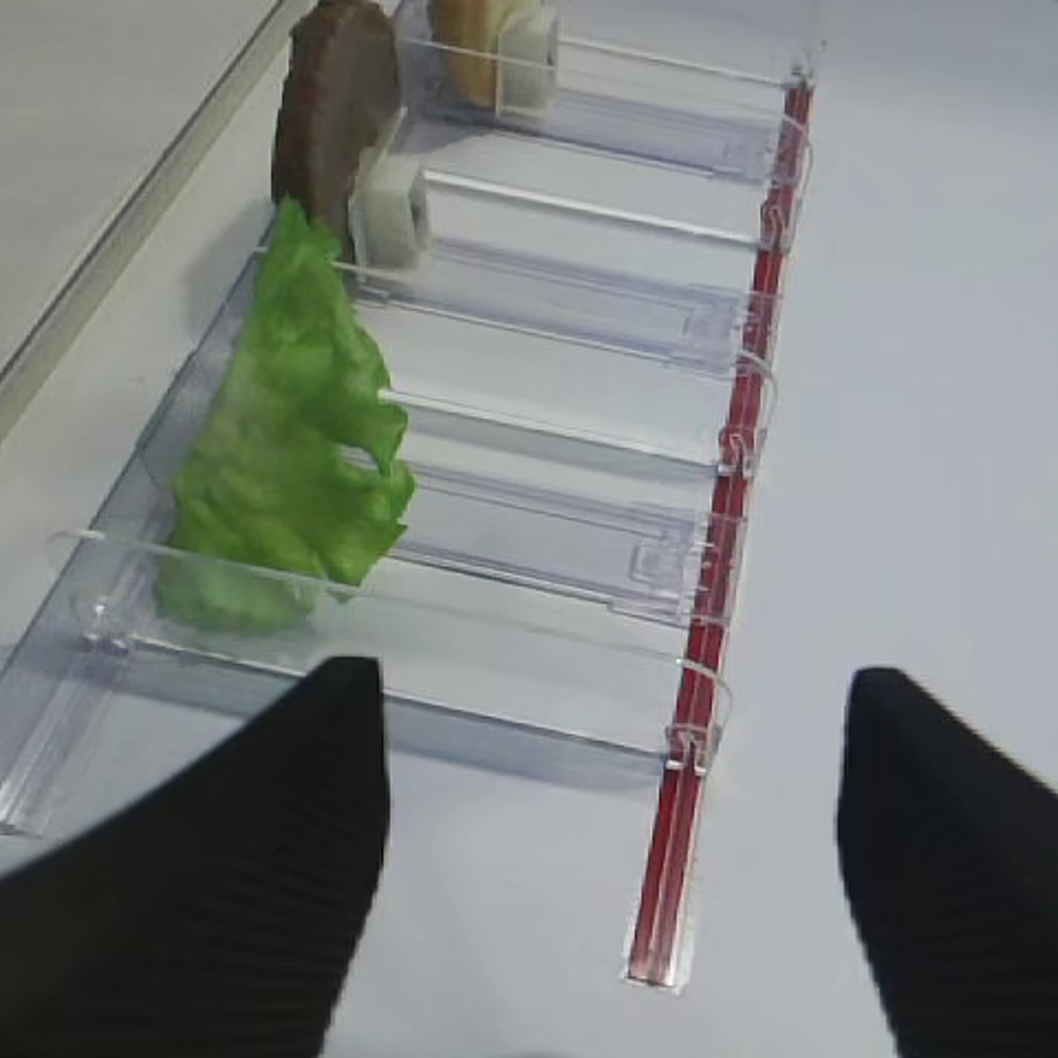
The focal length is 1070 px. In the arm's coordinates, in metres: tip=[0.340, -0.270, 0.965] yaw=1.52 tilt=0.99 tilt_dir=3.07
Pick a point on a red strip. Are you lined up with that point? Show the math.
Red strip: at (724, 508)
Where the gripper would land if lowered vertically: (593, 1000)
Error right in the picture ≈ 0.040 m
Error up in the picture ≈ 0.150 m
Picture right, in the arm's axes = (cos(yaw), sin(yaw)) = (cos(1.52), sin(1.52)) = (0.051, 0.999)
Picture up, in the arm's axes = (-sin(yaw), cos(yaw)) = (-0.999, 0.051)
Move = error right · picture right + error up · picture up = 0.040 · (0.051, 0.999) + 0.150 · (-0.999, 0.051) = (-0.148, 0.048) m
Goal = tip + move = (0.340, -0.270) + (-0.148, 0.048) = (0.192, -0.222) m
Length of the move = √((-0.148)² + 0.048²) = 0.156 m
Lined up (within 0.02 m)? 0.156 ≥ 0.02, so no
